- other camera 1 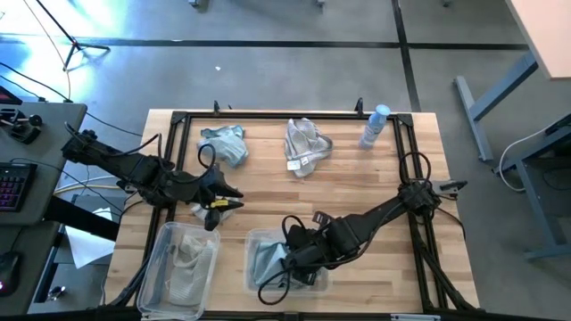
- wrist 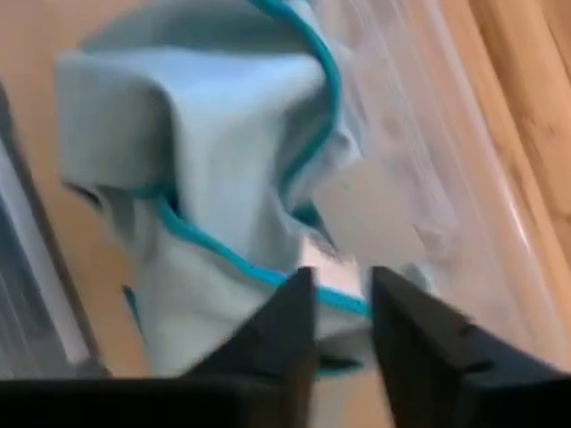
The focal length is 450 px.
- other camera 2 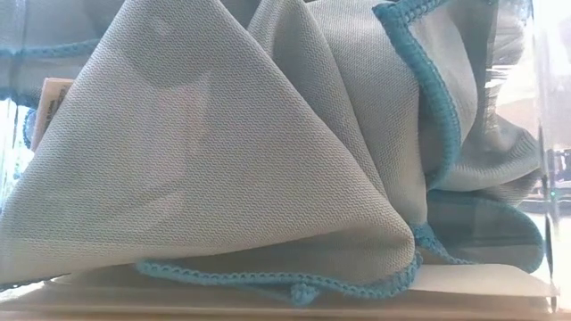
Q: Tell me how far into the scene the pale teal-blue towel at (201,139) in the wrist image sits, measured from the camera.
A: around 130 millimeters
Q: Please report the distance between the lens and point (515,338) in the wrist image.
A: around 295 millimeters
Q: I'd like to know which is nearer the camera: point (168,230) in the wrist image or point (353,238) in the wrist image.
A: point (168,230) in the wrist image
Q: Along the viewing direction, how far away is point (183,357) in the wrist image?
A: around 150 millimeters
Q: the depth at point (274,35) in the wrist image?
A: around 164 millimeters
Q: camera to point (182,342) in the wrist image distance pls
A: around 148 millimeters
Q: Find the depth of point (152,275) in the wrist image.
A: around 143 millimeters
